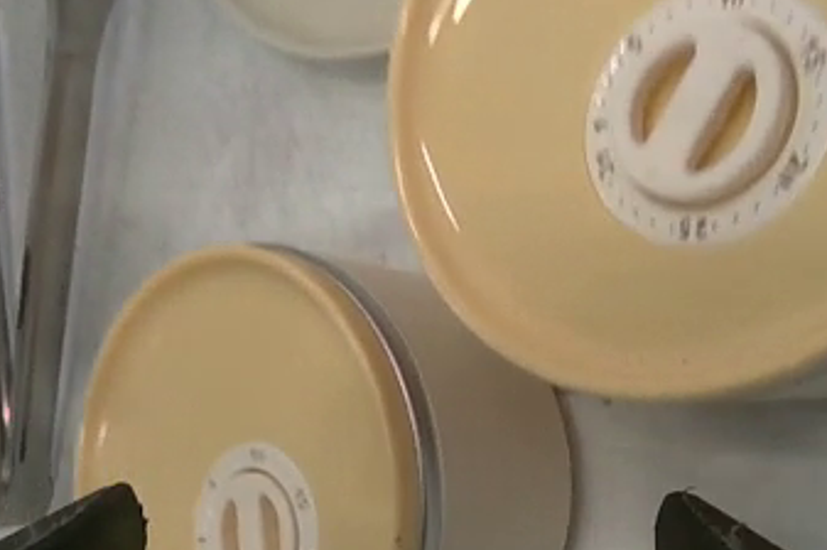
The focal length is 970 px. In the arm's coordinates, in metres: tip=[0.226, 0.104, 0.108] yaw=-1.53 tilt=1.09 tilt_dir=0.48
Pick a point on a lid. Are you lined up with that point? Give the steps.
Lid: at (727, 74)
Spot straight below the gripper: (680, 488)
Error right in the image ≈ 0.043 m
Error up in the image ≈ 0.067 m
Image right, in the arm's axes = (cos(yaw), sin(yaw)) = (cos(-1.53), sin(-1.53)) = (0.041, -0.999)
Image up, in the arm's axes = (-sin(yaw), cos(yaw)) = (0.999, 0.041)
Move = error right × image right + error up × image up = 0.043 × (0.041, -0.999) + 0.067 × (0.999, 0.041) = (0.069, -0.040) m
Target = tip + move = (0.226, 0.104) + (0.069, -0.040) = (0.295, 0.064) m
Distance to move = √(0.069² + (-0.040)²) = 0.080 m
Lined up (within 0.02 m)? 0.080 ≥ 0.02, so no
